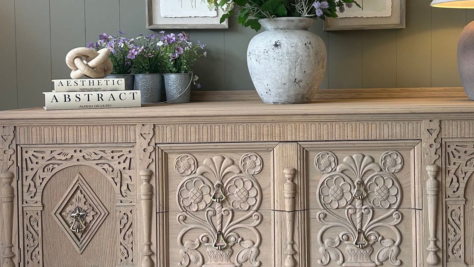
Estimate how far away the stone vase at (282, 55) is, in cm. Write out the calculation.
Edge pixels: (286, 17), (286, 104)
Physical size ~ 31.1 cm
Size in pixels = 104 - 17 = 87 px
Focal length ~ 560 px
Distance = focal length * physical size / size in pixels = 560 * 31.1 / 87 = 200.2 cm
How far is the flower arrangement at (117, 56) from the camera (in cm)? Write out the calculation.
Edge pixels: (87, 46), (136, 46)
Physical size ~ 20.1 cm
Size in pixels = 136 - 87 = 49 px
Distance = focal length * physical size / size in pixels = 560 * 20.1 / 49 = 229.7 cm
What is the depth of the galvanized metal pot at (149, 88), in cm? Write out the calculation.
Edge pixels: (148, 73), (148, 103)
Physical size ~ 12.1 cm
Size in pixels = 103 - 73 = 30 px
Distance = focal length * physical size / size in pixels = 560 * 12.1 / 30 = 225.9 cm
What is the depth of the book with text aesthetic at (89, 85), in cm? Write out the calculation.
Edge pixels: (52, 85), (125, 83)
Physical size ~ 25.2 cm
Size in pixels = sqrt((125 - 52)**2 + (85 - 83)**2) = 73 px
Distance = focal length * physical size / size in pixels = 560 * 25.2 / 73 = 193.3 cm
